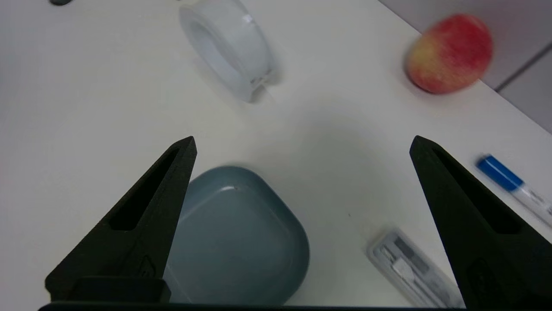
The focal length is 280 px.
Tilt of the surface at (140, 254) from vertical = 1 degree
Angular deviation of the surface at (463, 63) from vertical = 43 degrees
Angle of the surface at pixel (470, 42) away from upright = 63 degrees
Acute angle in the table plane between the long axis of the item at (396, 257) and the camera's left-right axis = 47 degrees
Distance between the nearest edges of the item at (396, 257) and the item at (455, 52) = 156mm
